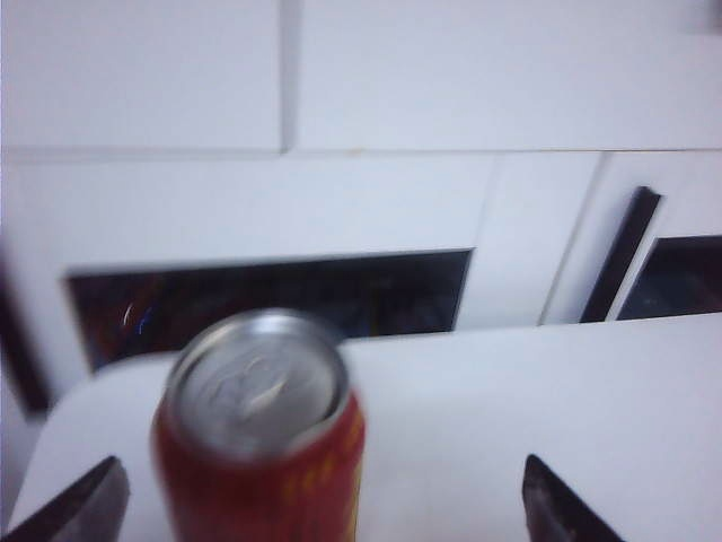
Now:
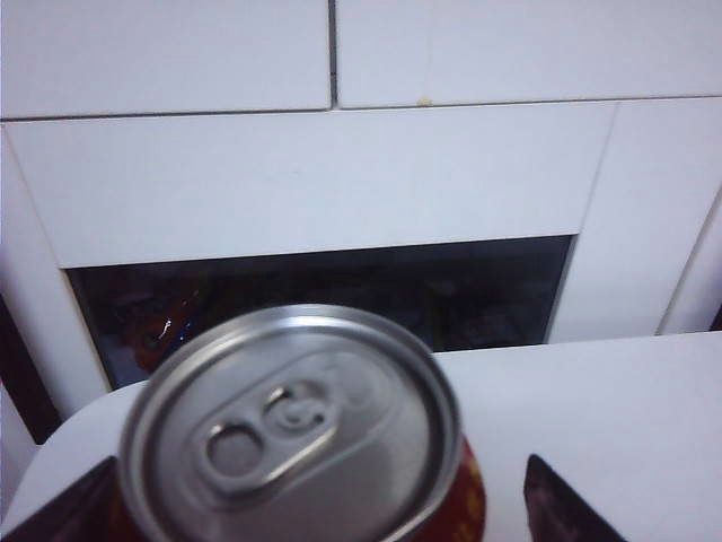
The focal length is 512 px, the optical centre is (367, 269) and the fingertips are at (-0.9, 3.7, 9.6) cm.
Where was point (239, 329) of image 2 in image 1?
[225, 328]
